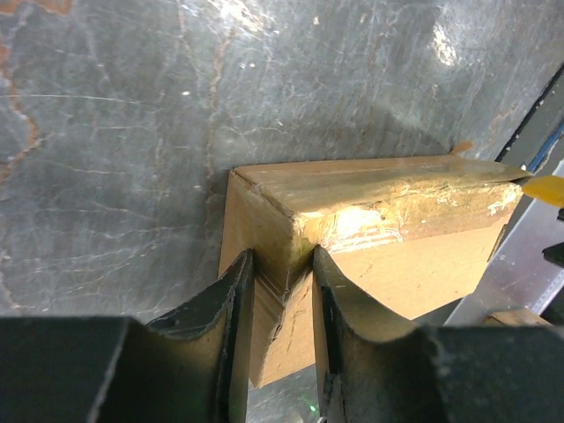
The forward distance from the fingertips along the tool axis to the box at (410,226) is 2 cm.
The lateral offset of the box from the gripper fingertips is 6 cm right.
